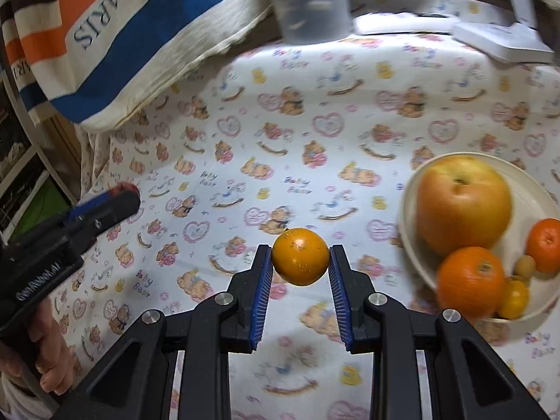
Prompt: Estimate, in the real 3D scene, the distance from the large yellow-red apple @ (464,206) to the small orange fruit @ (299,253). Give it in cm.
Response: approx. 11.3 cm

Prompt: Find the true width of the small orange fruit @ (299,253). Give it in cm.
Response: approx. 2.9 cm

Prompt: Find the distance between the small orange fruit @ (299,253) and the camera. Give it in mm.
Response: approx. 111 mm

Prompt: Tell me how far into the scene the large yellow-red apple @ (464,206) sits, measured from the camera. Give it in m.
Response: approx. 0.136 m

